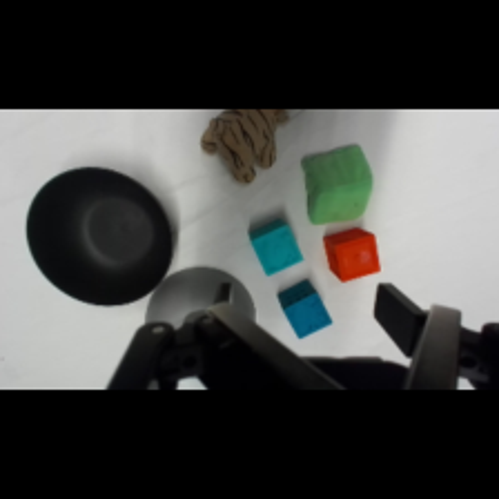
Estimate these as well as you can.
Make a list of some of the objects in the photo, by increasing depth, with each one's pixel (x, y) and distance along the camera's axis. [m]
brown striped tiger toy: [243, 139]; 0.346 m
green block: [339, 183]; 0.351 m
blue cube: [275, 246]; 0.366 m
red cube: [353, 255]; 0.374 m
blue cube: [304, 308]; 0.390 m
black bowl: [96, 235]; 0.391 m

